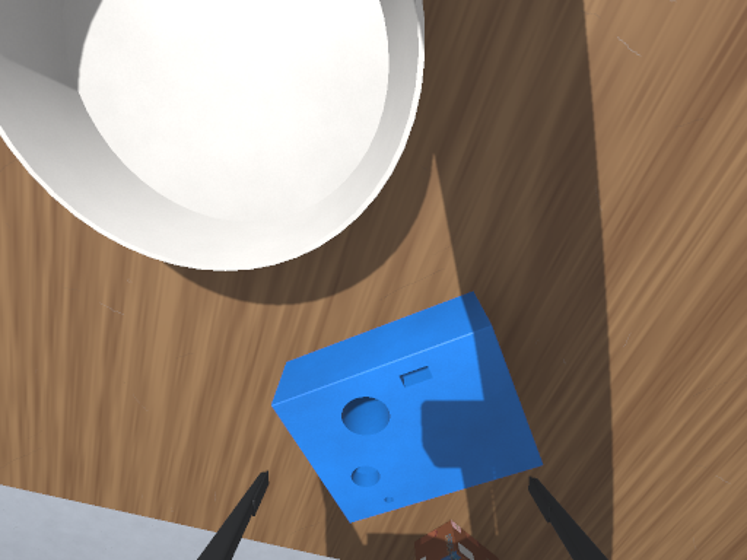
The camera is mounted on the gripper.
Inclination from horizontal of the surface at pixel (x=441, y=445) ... 0°
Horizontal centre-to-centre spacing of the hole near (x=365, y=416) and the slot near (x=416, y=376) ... 3.1 centimetres
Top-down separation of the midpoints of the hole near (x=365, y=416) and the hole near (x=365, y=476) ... 3.8 centimetres
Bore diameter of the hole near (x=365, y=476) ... 1.4 centimetres
